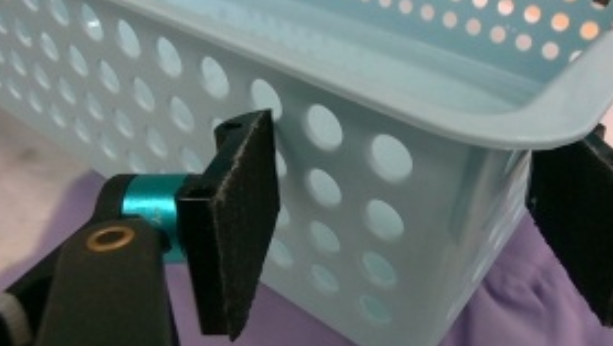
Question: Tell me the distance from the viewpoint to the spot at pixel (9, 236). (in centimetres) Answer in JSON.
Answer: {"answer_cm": 24.2}

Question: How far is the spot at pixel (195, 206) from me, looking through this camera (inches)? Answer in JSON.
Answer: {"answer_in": 2.9}

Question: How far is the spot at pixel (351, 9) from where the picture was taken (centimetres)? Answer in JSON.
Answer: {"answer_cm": 30.9}

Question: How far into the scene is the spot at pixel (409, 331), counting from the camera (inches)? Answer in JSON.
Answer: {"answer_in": 4.5}

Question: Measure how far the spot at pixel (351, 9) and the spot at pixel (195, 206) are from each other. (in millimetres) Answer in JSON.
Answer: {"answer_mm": 264}

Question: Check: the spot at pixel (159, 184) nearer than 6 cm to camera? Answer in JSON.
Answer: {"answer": false}

